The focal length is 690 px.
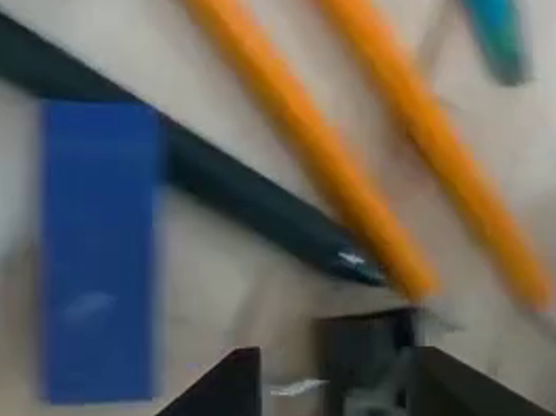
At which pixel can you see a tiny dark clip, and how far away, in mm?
(366, 408), 126 mm

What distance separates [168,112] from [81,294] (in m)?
0.039

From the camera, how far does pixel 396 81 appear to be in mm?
140

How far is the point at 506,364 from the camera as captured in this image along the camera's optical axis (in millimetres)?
147

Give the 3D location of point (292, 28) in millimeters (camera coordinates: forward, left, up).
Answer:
(140, -3, 35)

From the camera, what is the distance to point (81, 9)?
0.128 m

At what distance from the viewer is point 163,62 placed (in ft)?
0.429

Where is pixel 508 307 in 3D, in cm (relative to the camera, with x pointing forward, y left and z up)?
(14.8, -5.0, -2.2)

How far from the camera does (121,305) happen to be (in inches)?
4.43

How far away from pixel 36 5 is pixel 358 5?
0.060m

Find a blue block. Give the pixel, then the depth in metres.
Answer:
[98, 252], 0.111 metres

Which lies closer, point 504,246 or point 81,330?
point 81,330

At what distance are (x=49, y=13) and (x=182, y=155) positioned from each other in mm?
35

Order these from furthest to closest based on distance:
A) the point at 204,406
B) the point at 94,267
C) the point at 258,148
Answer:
the point at 258,148, the point at 94,267, the point at 204,406

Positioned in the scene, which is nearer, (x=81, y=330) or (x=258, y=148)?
(x=81, y=330)

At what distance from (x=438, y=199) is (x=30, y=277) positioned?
0.270ft

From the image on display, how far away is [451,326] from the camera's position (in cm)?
14.3

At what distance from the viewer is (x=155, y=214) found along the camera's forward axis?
4.46 inches

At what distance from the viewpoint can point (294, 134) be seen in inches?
5.28
